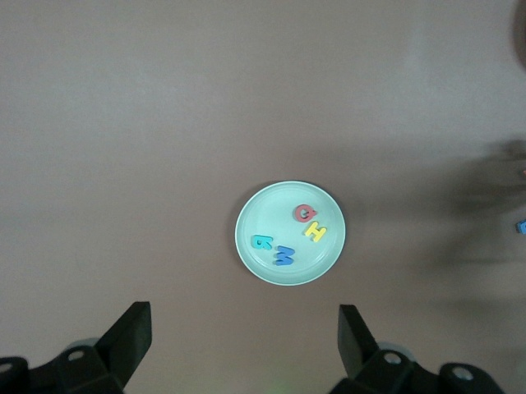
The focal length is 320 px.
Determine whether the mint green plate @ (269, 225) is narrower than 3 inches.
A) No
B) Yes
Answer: A)
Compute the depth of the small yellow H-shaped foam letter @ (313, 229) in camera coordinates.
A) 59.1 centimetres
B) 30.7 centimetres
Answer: A)
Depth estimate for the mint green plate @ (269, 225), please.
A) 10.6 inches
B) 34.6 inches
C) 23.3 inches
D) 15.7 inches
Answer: C)
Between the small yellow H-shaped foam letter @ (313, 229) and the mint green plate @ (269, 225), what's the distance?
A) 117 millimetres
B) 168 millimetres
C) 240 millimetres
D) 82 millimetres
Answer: D)
